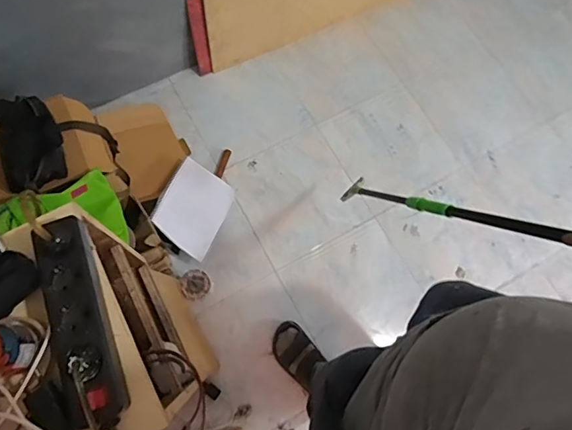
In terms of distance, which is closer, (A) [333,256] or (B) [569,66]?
(A) [333,256]

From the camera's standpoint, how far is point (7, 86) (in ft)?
4.04

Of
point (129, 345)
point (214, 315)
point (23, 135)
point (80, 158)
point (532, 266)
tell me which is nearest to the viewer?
point (129, 345)

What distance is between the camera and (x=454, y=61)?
1.73m

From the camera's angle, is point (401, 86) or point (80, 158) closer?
point (80, 158)

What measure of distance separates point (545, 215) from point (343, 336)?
74.1 cm

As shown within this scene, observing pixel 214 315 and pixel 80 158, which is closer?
pixel 80 158

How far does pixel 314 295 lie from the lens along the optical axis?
149.3cm

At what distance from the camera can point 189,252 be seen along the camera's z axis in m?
1.37

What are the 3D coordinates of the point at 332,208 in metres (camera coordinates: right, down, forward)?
(0.148, -0.028, 1.566)

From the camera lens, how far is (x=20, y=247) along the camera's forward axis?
52.8 cm

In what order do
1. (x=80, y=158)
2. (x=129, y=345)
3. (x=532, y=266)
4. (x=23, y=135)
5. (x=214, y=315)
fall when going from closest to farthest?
(x=129, y=345), (x=23, y=135), (x=80, y=158), (x=214, y=315), (x=532, y=266)

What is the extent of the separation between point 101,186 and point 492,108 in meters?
1.35

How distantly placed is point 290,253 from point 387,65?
77.9 centimetres

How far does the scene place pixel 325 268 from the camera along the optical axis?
1520 mm

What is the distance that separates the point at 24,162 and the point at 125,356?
67.5cm

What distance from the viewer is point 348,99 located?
164.9cm

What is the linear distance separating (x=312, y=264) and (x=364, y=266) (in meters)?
0.16

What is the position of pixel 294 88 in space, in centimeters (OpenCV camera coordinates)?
(2.6, -44.7, 162.4)

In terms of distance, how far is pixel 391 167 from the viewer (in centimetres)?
162.3

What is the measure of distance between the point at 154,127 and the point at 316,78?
0.59m

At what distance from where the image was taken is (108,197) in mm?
1084

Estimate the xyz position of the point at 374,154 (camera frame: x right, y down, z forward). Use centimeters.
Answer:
(29.9, -21.2, 162.8)
